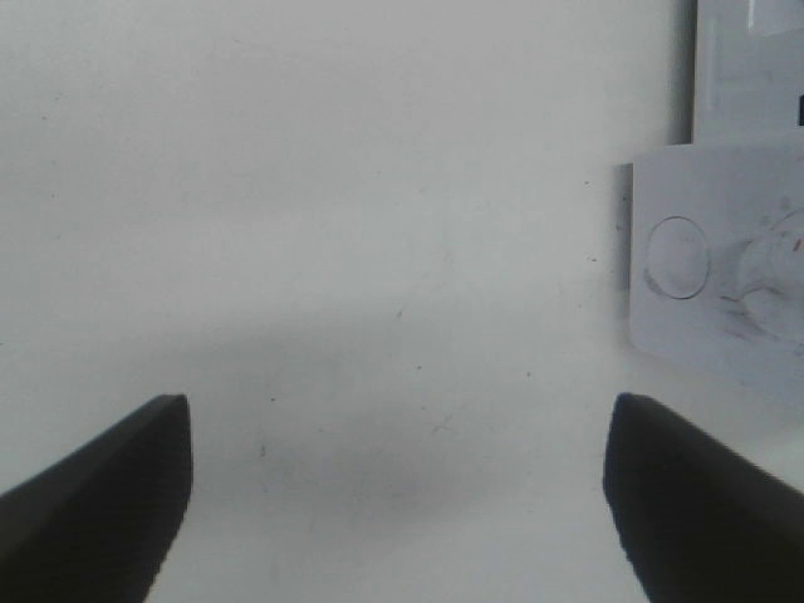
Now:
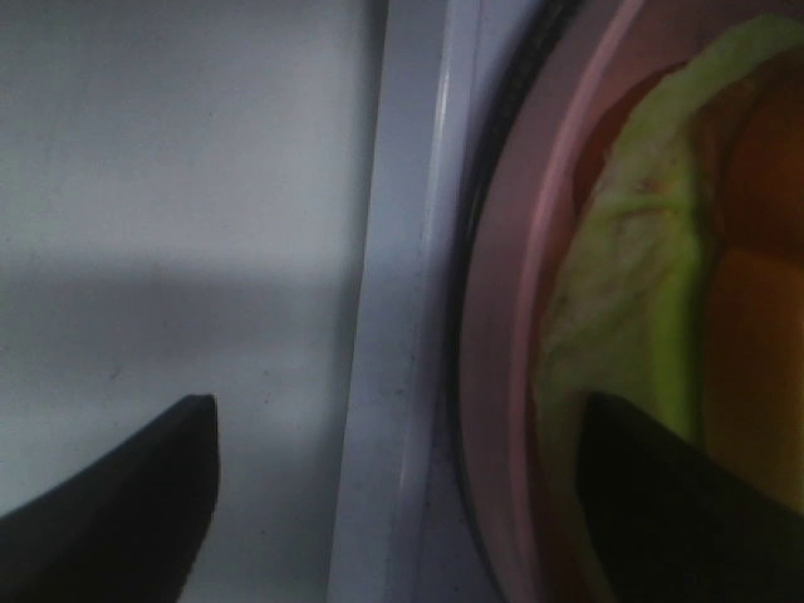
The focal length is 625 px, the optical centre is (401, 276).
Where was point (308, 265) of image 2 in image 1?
out of view
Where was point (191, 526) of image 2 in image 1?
on the gripper
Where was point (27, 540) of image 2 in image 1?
on the gripper
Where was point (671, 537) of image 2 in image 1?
on the gripper
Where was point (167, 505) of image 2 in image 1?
on the gripper
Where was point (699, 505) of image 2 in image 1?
on the gripper
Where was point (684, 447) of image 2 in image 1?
on the gripper
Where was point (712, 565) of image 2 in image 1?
on the gripper
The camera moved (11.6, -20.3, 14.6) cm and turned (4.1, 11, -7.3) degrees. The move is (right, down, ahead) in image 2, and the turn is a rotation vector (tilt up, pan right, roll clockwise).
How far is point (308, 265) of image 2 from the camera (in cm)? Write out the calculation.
Match in image 1: out of view, so can't triangulate
Depth ≈ 18.4 cm
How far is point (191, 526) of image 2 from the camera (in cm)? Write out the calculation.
Match in image 1: it moves with the camera, so can't triangulate
Depth ≈ 10.5 cm
